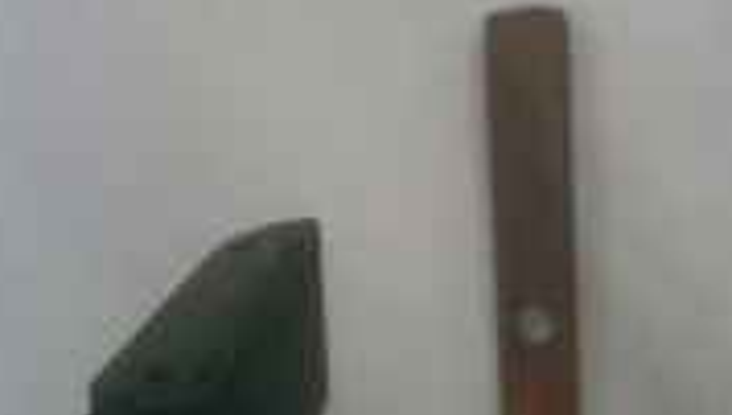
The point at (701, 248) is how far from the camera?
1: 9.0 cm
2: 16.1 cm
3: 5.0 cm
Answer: 2: 16.1 cm
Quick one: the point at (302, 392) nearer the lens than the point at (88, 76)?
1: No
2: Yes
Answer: 2: Yes
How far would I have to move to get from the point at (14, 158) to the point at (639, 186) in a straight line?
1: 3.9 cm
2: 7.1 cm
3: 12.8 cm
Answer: 3: 12.8 cm
